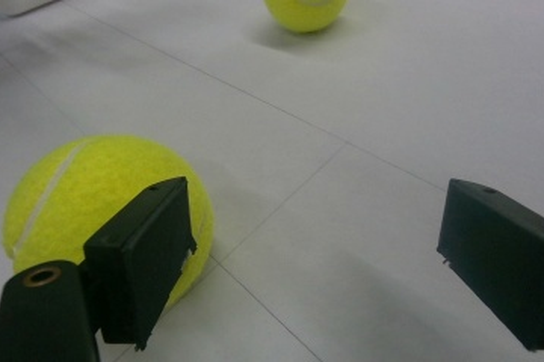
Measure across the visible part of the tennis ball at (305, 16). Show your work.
True span ~ 4.9 cm
Edge pixels: (272, 16), (337, 16)
Span in the image = 337 - 272 = 65 px
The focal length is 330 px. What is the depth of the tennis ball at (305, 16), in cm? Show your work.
Depth = focal length * true span / span in the image = 330 * 4.9 / 65 = 24.9 cm
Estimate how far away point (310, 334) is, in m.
0.121
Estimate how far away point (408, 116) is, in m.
0.187
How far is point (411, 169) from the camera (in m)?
0.163
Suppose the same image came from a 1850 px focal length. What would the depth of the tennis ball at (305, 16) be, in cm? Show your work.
Depth = focal length * true span / span in the image = 1850 * 4.9 / 65 = 139.5 cm
